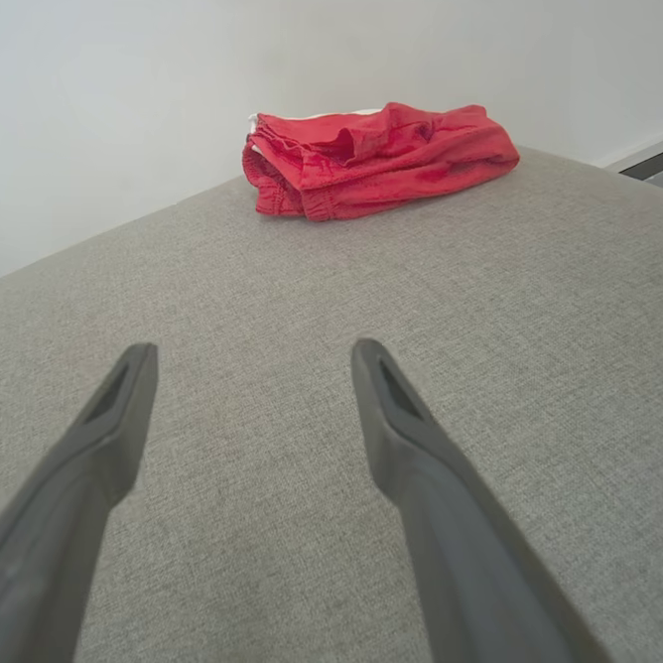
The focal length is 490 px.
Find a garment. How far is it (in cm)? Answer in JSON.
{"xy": [334, 165], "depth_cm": 30.0}
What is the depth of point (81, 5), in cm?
50.5
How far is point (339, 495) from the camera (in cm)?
17.5
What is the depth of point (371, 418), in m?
0.09
